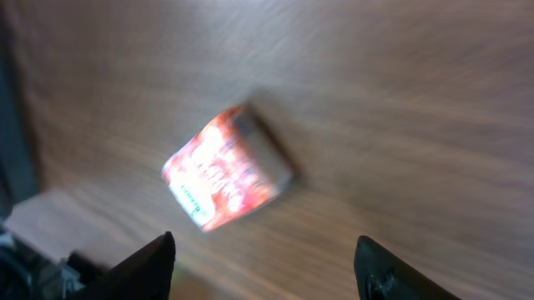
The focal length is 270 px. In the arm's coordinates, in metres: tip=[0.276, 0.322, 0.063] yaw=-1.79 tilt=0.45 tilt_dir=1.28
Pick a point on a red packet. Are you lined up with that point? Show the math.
Red packet: at (227, 173)
Going straight down, the gripper lands at: (320, 165)
Error right in the picture ≈ -0.048 m
Error up in the picture ≈ -0.005 m
Picture right, in the arm's axes = (cos(yaw), sin(yaw)) = (cos(-1.79), sin(-1.79)) = (-0.217, -0.976)
Picture up, in the arm's axes = (-sin(yaw), cos(yaw)) = (0.976, -0.217)
Move = error right × picture right + error up × picture up = -0.048 × (-0.217, -0.976) + (-0.005) × (0.976, -0.217) = (0.006, 0.048) m
Goal = tip + move = (0.276, 0.322) + (0.006, 0.048) = (0.282, 0.370) m
Length of the move = √(0.006² + 0.048²) = 0.048 m
Lined up (within 0.02 m)? 0.048 ≥ 0.02, so no
